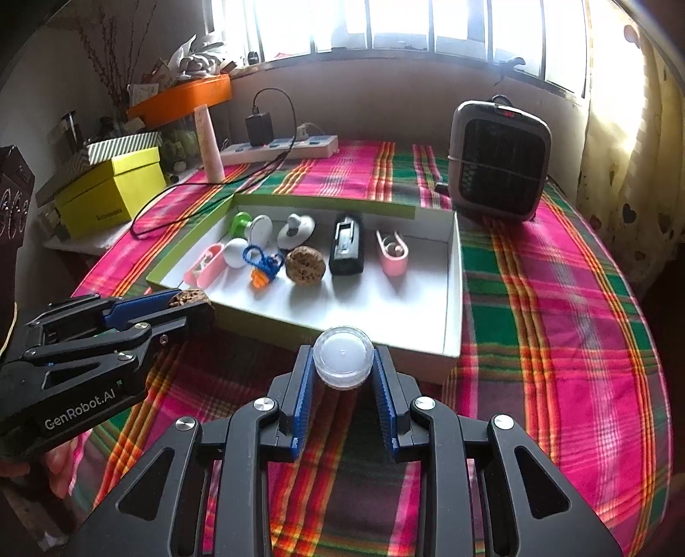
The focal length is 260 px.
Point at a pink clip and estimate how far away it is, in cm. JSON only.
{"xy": [393, 252], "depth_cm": 22.2}
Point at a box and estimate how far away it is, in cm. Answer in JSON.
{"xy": [412, 312], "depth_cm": 18.6}
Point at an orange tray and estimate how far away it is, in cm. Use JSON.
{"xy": [174, 103], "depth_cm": 38.9}
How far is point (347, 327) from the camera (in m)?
0.122
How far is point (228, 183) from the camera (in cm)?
39.0
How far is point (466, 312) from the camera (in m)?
0.183
